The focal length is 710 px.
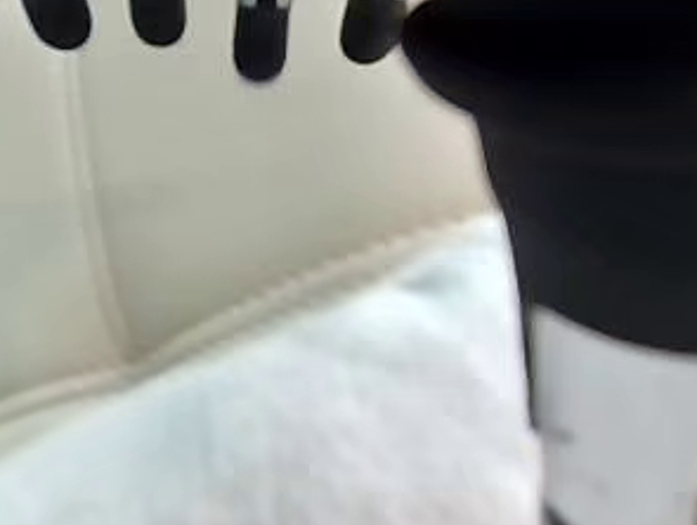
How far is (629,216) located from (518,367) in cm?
12.4

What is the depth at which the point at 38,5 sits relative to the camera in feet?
0.449

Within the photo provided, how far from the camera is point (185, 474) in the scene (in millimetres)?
169

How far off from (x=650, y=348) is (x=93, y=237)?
22.4cm

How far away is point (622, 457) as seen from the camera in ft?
0.218

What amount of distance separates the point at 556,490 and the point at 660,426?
1.7 centimetres

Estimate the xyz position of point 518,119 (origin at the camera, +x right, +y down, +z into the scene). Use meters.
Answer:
(0.012, -0.010, 0.052)

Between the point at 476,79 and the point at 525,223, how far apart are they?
12 mm

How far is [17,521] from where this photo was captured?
0.535 feet

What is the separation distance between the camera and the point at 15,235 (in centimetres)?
27.4

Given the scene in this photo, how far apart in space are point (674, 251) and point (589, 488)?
2.8 cm

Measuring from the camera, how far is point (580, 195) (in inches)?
2.10

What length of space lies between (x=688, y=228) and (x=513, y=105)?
1.4 cm

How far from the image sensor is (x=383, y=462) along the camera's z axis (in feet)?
0.553

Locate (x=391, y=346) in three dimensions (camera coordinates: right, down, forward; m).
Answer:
(0.010, 0.020, 0.179)

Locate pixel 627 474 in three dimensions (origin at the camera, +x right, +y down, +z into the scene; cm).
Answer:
(2.3, 1.8, 6.7)

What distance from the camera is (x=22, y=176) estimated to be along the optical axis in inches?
10.87

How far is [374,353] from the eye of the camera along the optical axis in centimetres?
17.9
